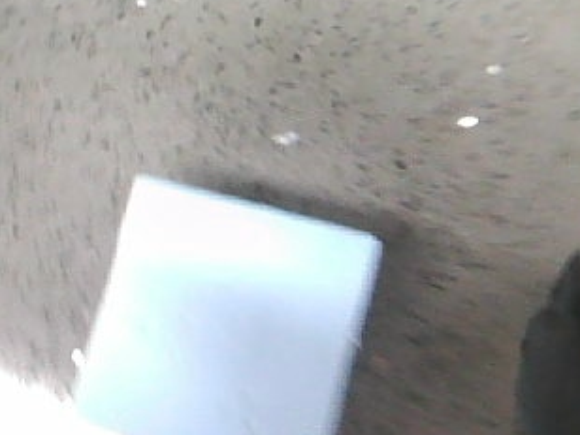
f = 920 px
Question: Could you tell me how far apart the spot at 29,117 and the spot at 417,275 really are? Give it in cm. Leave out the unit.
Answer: 12.3

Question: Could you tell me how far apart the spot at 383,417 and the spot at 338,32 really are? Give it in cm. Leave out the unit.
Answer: 11.2

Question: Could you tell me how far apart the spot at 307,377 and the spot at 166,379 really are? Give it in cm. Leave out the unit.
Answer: 3.1

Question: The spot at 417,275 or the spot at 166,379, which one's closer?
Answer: spot at 166,379

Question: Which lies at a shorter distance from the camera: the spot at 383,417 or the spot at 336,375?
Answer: spot at 336,375

